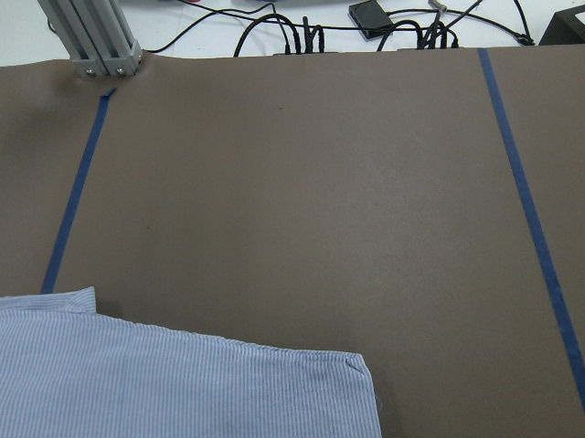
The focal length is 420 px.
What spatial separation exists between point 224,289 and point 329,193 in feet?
0.405

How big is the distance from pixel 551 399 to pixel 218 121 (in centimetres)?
36.0

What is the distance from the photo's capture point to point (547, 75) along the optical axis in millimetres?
435

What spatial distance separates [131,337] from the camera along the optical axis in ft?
1.037

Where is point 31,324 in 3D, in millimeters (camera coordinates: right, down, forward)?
(-201, 82, 324)

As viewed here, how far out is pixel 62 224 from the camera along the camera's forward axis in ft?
1.220

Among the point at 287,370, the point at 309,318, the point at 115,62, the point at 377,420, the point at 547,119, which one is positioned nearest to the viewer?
the point at 377,420

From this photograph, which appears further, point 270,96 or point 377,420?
point 270,96

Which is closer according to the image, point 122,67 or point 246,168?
point 246,168

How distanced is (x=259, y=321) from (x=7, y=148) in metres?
0.314

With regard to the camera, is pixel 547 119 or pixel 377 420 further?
pixel 547 119

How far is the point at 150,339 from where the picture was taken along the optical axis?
1.031 ft

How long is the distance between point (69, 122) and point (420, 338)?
0.392 metres

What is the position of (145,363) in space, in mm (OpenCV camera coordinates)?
(-107, 106, 306)

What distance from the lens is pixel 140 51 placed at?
0.457 m

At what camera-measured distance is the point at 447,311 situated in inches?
12.48

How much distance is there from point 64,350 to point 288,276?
0.176m

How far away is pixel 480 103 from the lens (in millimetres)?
420

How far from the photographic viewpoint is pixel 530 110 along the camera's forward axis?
1.353 feet

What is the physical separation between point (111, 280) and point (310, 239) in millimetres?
166

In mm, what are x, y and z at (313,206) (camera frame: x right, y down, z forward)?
(18, -10, 369)

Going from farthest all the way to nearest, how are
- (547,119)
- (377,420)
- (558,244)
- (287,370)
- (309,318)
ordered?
1. (547,119)
2. (558,244)
3. (309,318)
4. (287,370)
5. (377,420)

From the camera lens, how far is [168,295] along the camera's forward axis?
335 mm
